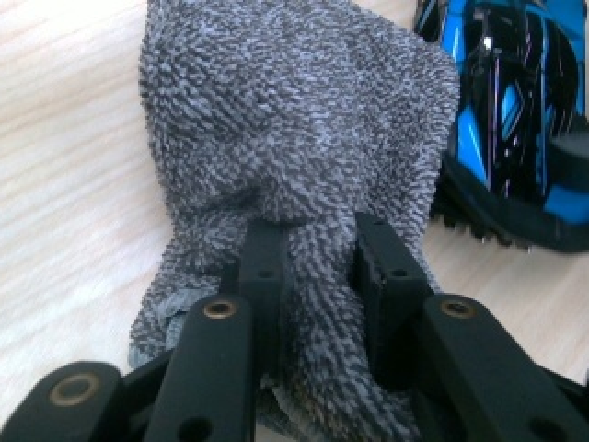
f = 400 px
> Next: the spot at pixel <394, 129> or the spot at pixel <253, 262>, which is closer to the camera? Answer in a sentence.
The spot at pixel <253, 262> is closer to the camera.
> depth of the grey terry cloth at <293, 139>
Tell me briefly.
Close to 8.6 cm.
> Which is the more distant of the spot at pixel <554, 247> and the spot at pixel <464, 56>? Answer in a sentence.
It's the spot at pixel <464, 56>.
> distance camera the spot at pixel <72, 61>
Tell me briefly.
Around 13.3 cm.
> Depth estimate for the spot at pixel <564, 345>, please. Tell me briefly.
14.7 cm, roughly.
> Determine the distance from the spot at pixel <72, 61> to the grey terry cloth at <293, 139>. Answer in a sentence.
That's roughly 9.6 cm.
